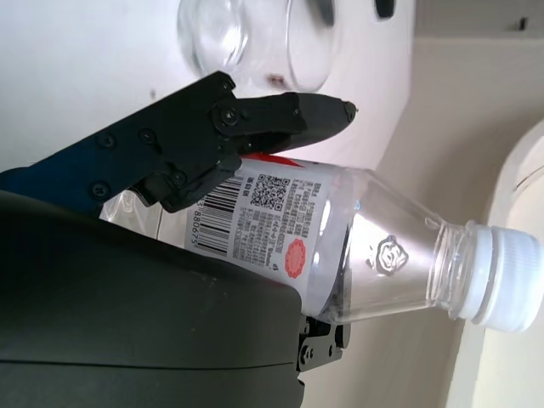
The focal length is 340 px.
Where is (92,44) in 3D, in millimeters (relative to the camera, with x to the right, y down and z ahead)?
(-90, -77, 159)

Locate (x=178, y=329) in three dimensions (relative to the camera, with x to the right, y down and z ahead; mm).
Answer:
(-19, 24, 64)

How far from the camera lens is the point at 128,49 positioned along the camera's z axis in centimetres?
17.6

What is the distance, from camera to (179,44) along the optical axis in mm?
202

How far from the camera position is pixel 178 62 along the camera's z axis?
20.5cm

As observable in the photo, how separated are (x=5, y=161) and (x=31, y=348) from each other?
13.4 cm

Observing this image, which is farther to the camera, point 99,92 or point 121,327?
point 99,92

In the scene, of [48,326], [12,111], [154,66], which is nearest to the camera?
[48,326]

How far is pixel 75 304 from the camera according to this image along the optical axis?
5.0cm

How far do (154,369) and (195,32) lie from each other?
7.98 inches

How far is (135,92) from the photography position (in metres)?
0.186

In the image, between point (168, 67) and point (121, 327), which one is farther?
point (168, 67)

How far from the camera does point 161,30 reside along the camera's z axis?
189 millimetres

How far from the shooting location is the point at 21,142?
0.145m

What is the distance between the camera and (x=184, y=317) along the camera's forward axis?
6.5 cm

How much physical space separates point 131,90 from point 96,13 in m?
0.039

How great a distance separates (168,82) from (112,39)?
41 millimetres
